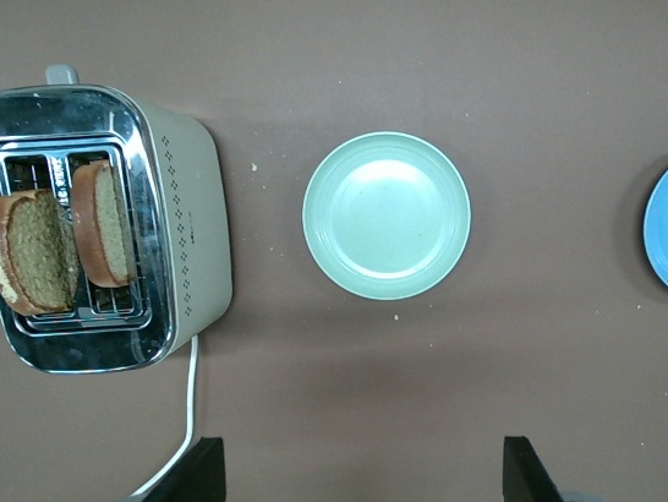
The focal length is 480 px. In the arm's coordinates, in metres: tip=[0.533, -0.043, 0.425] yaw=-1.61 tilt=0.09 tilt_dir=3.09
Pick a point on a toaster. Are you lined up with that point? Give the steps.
Toaster: at (197, 233)
Where the gripper would land: (387, 255)
Error right in the image ≈ -0.190 m
Error up in the image ≈ 0.043 m
Image right, in the arm's axes = (cos(yaw), sin(yaw)) = (cos(-1.61), sin(-1.61)) = (-0.039, -0.999)
Image up, in the arm's axes = (-sin(yaw), cos(yaw)) = (0.999, -0.039)
Move = error right × image right + error up × image up = -0.190 × (-0.039, -0.999) + 0.043 × (0.999, -0.039) = (0.050, 0.188) m
New position = tip + move = (0.533, -0.043) + (0.050, 0.188) = (0.583, 0.145) m
Distance to move = √(0.050² + 0.188²) = 0.195 m
Lined up (within 0.02 m)? 0.195 ≥ 0.02, so no
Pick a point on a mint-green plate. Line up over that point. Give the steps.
Mint-green plate: at (387, 216)
Where the gripper would land: (387, 255)
Error right in the image ≈ 0.001 m
Error up in the image ≈ 0.049 m
Image right, in the arm's axes = (cos(yaw), sin(yaw)) = (cos(-1.61), sin(-1.61)) = (-0.039, -0.999)
Image up, in the arm's axes = (-sin(yaw), cos(yaw)) = (0.999, -0.039)
Move = error right × image right + error up × image up = 0.001 × (-0.039, -0.999) + 0.049 × (0.999, -0.039) = (0.049, -0.003) m
New position = tip + move = (0.533, -0.043) + (0.049, -0.003) = (0.582, -0.046) m
Distance to move = √(0.049² + (-0.003)²) = 0.049 m
Lined up before the move (within 0.02 m)? 0.049 ≥ 0.02, so no
